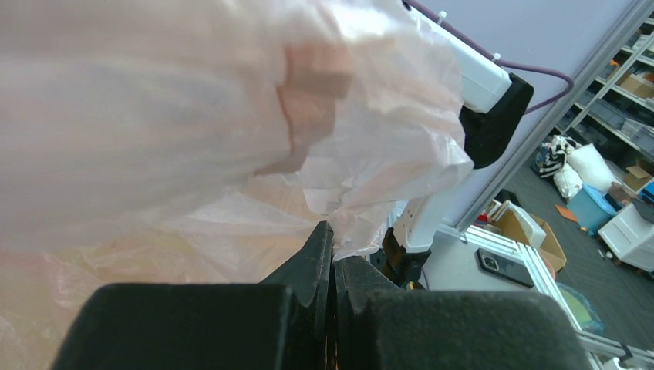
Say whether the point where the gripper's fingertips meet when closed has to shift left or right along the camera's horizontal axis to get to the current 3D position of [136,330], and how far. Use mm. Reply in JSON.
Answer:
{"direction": "left", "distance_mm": 18}

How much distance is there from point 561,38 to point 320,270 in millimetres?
833

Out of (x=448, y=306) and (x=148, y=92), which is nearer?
(x=448, y=306)

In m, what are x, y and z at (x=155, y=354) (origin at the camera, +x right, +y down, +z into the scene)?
(-0.016, 0.015, 0.030)

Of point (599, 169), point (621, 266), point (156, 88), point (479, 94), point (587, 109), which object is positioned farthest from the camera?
point (587, 109)

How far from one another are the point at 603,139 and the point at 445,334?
547.9 cm

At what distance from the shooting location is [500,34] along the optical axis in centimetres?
68.7

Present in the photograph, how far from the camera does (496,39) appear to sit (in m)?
0.693

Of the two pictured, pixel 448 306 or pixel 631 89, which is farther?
pixel 631 89

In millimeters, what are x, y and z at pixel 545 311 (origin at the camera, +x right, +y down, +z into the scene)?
(21, 12, 33)

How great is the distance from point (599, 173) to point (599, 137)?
3.197ft

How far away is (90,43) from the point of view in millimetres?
105

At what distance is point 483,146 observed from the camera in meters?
0.430

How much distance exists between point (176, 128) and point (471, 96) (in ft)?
1.199

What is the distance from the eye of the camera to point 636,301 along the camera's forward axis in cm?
267.2

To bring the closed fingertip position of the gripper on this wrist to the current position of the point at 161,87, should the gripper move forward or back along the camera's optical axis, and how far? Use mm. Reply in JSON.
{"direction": "back", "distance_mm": 41}

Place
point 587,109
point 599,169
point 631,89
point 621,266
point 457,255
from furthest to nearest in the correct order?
1. point 587,109
2. point 631,89
3. point 599,169
4. point 621,266
5. point 457,255

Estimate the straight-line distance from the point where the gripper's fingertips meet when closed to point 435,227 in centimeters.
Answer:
44.0

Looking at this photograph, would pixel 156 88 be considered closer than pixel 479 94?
Yes

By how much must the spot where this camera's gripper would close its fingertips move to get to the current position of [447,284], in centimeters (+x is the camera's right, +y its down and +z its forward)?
(27.0, 20.6, 62.9)

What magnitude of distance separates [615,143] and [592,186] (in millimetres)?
934

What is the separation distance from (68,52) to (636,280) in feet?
13.456

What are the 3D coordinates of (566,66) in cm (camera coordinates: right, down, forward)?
(50.9, -26.5, 71.7)

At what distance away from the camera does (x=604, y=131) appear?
14.037ft

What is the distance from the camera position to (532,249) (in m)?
1.040

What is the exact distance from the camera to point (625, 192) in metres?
3.381

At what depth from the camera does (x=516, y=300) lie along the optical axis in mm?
33
